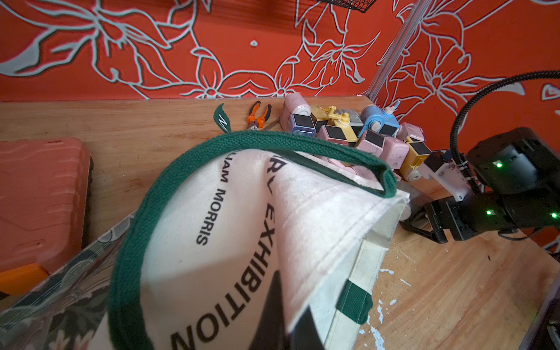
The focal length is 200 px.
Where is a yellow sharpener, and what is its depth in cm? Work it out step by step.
Position in the image: (418, 152)
Endpoints: (411, 180), (419, 141)
Apparent span = sqrt((419 - 411)^2 + (180 - 141)^2) = 40 px
Real span: about 9.8 cm
Depth = focal length * real span / apparent span = 200 * 9.8 / 40 = 49.0 cm
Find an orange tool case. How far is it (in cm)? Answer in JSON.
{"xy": [51, 166], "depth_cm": 26.1}
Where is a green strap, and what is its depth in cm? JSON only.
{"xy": [125, 275], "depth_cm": 11.4}
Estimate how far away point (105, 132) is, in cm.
39.0
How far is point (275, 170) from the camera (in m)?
0.126
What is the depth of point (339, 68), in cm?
71.2
